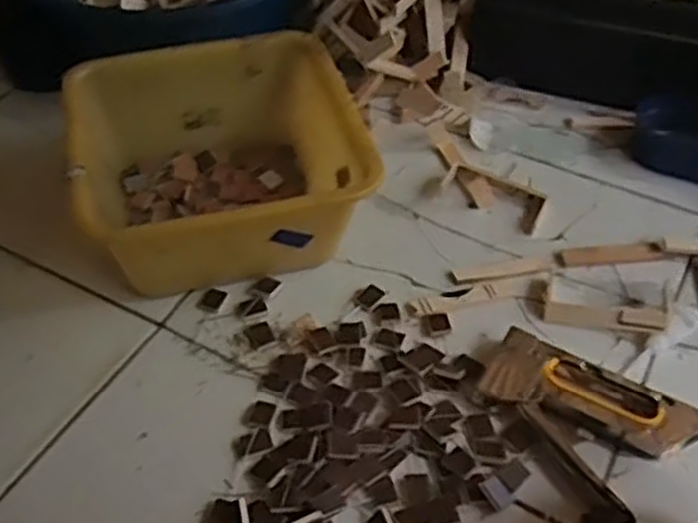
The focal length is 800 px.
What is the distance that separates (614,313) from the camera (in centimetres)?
73.4

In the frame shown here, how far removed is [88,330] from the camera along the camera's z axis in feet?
2.340

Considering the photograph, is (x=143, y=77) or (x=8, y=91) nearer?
(x=143, y=77)

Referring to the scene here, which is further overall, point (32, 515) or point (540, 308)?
point (540, 308)

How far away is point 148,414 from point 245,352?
0.335 ft

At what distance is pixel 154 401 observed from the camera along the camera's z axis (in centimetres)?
66.4

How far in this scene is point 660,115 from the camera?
2.973 feet

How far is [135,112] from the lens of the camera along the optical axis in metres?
0.833

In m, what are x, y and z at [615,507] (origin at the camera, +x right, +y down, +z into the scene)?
(0.197, 0.183, 0.610)

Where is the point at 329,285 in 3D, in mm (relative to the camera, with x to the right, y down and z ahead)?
(-19, 23, 767)

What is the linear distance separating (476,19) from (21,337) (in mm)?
633

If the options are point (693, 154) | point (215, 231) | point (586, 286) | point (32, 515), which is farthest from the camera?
point (693, 154)

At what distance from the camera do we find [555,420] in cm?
66.4

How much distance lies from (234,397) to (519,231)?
1.111ft

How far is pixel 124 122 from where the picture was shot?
2.737 feet

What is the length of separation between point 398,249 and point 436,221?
0.178 ft

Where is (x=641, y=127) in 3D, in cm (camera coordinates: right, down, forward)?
(31.8, -14.6, 91.0)

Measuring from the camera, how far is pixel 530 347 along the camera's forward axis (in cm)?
70.1

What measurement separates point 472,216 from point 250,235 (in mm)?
251

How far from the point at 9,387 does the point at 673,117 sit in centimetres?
73.0

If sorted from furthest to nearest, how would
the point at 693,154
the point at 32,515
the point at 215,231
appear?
the point at 693,154, the point at 215,231, the point at 32,515

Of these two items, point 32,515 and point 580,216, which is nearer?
point 32,515

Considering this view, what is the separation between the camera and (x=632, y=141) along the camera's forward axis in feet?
2.982
